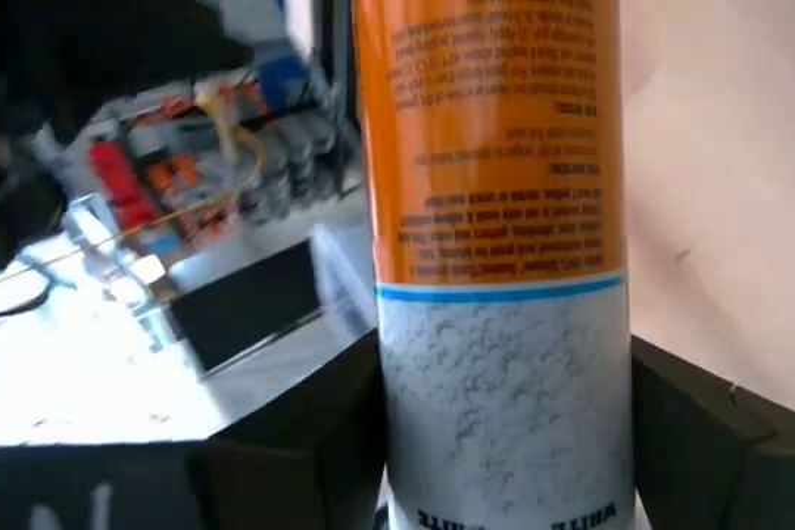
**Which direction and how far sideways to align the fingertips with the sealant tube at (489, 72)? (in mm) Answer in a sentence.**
The off-center distance of the sealant tube from the gripper centerline is 5 mm to the left.

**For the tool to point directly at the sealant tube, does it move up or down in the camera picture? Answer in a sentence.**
To face the sealant tube head-on, the arm should shift in its camera frame up.

